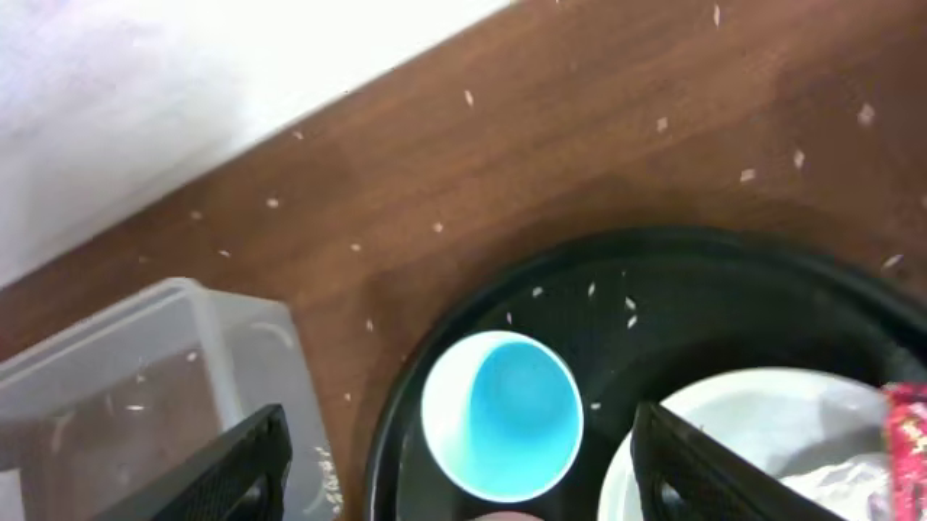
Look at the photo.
To get my fingers lined up with the round black tray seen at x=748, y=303, which way and how far do I move sideways?
Answer:
16 cm right
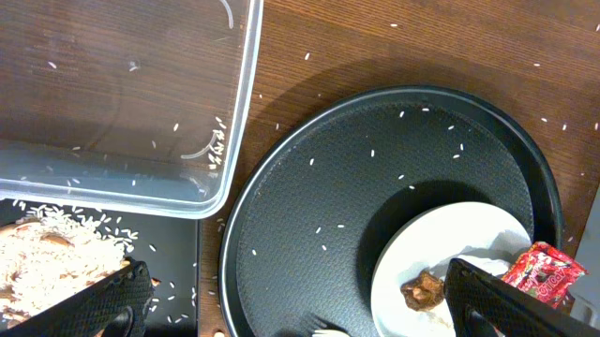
To get my fingers lined up with the round black tray seen at x=363, y=168, which way and how far do I move sideways?
Answer:
6 cm right
